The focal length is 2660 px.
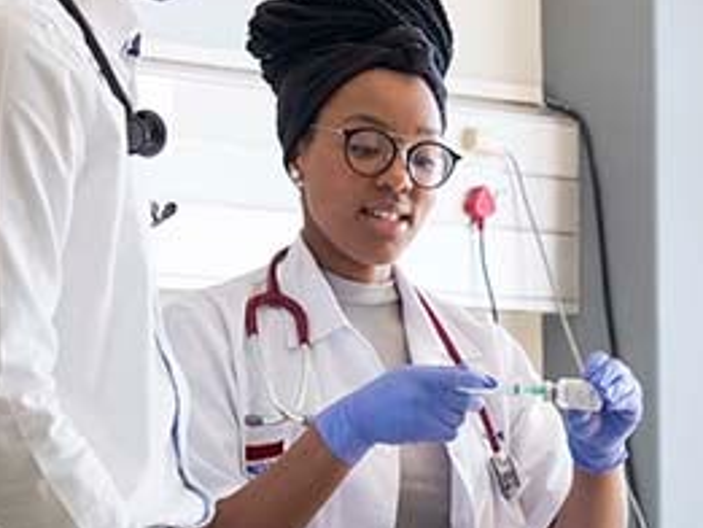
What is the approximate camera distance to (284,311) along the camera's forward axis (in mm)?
2621

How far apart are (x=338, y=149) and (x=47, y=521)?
882mm

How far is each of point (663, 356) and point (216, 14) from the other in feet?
3.28

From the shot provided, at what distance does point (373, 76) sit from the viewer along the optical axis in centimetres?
263

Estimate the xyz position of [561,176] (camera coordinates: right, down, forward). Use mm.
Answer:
(365, -152, 4623)

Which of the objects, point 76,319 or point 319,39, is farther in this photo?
point 319,39

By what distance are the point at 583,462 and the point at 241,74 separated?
163 cm

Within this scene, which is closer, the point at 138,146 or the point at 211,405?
the point at 138,146

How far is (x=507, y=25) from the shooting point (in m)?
4.67

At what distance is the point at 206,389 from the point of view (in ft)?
8.34

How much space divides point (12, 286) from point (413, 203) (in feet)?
2.84

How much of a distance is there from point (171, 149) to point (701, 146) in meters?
1.13

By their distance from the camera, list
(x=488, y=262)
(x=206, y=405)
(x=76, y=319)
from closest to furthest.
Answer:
(x=76, y=319) < (x=206, y=405) < (x=488, y=262)

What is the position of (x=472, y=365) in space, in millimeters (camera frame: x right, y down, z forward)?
(122, 102, 2678)

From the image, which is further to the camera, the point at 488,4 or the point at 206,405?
the point at 488,4

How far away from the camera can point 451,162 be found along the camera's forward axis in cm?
263

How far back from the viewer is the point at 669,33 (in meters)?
4.62

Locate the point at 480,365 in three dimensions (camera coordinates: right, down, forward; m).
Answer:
(0.13, 0.10, 2.70)

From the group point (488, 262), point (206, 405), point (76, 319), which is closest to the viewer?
point (76, 319)

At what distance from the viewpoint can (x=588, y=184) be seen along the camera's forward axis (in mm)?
4660

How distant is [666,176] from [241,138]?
88 cm

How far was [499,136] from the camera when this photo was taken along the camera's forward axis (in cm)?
451

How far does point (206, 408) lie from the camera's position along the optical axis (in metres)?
2.53
